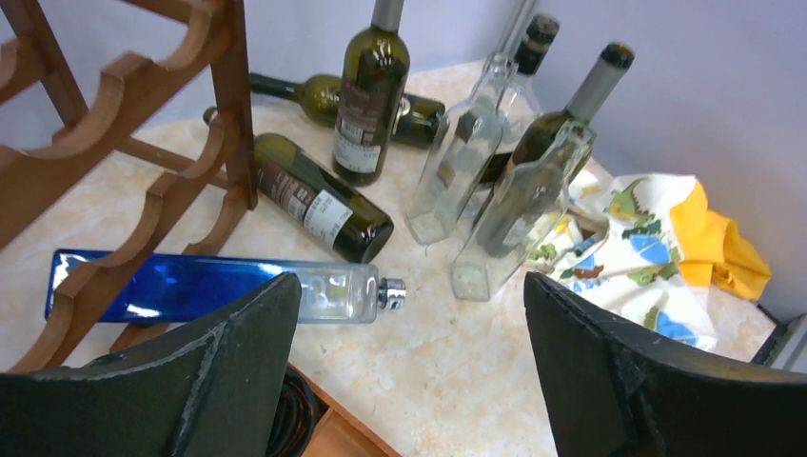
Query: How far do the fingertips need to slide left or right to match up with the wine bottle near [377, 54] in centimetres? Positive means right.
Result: -3.6
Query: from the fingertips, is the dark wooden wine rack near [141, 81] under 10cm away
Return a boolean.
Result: False
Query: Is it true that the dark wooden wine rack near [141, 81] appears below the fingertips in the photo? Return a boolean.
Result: False
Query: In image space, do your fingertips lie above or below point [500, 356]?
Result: Above
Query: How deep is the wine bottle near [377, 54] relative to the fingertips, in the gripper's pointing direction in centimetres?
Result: 34.3
